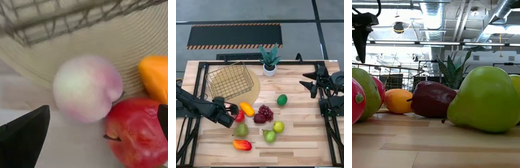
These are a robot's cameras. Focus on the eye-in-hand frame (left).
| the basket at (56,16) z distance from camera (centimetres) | 20 |
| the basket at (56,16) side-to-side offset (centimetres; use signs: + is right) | -6 |
